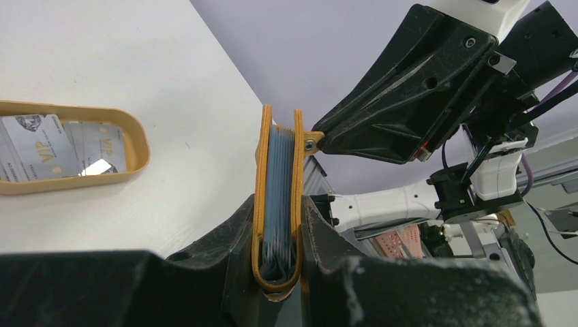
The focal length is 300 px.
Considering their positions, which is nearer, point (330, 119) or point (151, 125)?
point (330, 119)

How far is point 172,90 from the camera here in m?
0.58

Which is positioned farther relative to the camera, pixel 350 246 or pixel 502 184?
pixel 502 184

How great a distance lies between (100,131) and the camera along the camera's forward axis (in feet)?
1.41

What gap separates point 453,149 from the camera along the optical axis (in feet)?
2.27

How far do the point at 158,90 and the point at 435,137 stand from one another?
503 millimetres

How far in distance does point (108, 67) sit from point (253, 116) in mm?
337

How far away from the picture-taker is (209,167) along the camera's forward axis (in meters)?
0.57

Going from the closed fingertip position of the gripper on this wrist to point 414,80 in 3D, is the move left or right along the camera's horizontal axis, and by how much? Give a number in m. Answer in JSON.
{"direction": "right", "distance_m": 0.085}

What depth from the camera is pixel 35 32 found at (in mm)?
423

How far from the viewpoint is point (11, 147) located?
33.4 centimetres

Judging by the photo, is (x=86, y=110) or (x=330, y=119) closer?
(x=330, y=119)

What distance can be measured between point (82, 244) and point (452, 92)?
43.6 cm

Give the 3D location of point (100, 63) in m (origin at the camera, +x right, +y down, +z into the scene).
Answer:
(-0.317, -0.170, 0.482)

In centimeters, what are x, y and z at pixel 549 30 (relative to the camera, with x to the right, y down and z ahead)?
(19.1, -10.1, 21.8)

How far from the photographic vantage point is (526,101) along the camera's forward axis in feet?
0.88

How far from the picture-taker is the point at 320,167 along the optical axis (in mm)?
908

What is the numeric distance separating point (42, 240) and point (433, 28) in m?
0.45

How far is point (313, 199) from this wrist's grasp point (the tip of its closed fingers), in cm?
42.0

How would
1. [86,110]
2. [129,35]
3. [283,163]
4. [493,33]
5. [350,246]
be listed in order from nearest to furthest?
[350,246] < [283,163] < [493,33] < [86,110] < [129,35]

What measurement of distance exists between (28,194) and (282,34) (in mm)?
608

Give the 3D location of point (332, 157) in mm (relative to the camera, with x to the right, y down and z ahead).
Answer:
(117, -30, 883)

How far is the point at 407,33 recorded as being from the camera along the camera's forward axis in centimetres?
20.5

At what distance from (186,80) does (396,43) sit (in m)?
0.52

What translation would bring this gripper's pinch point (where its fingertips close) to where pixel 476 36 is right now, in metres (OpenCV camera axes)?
(0.117, -0.097, 0.030)

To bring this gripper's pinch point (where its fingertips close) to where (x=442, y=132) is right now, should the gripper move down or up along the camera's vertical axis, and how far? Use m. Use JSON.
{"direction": "up", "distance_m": 0.042}

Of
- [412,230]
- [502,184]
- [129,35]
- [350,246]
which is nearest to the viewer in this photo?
[350,246]
